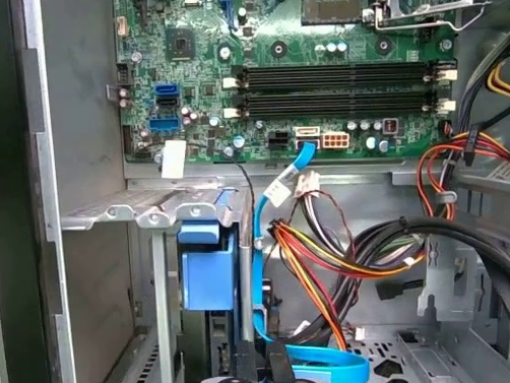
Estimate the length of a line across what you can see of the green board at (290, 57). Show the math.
Physical size ≈ 24.3 cm
Opposite edges: (118, 57), (451, 57)
Apparent size = 451 - 118 = 333 px
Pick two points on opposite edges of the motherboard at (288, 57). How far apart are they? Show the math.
Physical size ≈ 24.4 cm
Opposite edges: (117, 57), (452, 57)
Apparent size = 452 - 117 = 335 px
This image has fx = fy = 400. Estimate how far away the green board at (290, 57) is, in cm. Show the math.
Depth = focal length × physical size / apparent size = 400 × 24.3 / 333 = 29.2 cm
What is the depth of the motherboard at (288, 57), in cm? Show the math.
Depth = focal length × physical size / apparent size = 400 × 24.4 / 335 = 29.1 cm
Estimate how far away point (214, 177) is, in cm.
32.0
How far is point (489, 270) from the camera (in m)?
0.23
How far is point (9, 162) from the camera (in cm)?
15.5
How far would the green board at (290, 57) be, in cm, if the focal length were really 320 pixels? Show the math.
Depth = focal length × physical size / apparent size = 320 × 24.3 / 333 = 23.4 cm
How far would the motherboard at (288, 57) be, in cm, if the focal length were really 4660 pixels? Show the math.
Depth = focal length × physical size / apparent size = 4660 × 24.4 / 335 = 339.4 cm
